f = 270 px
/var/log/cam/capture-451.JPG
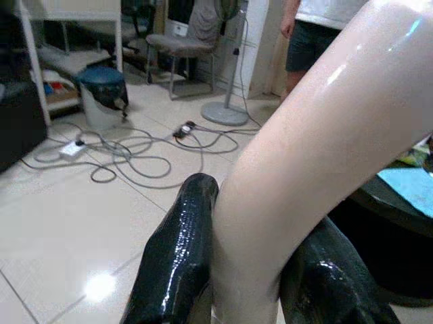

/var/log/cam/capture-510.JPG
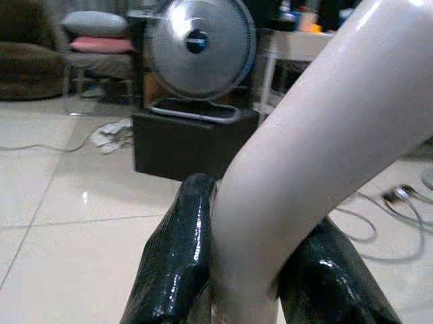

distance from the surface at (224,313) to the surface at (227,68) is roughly 39.9 inches
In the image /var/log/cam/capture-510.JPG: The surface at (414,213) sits 43.2 inches from the camera.
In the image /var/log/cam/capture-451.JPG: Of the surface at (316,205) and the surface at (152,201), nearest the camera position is the surface at (316,205).
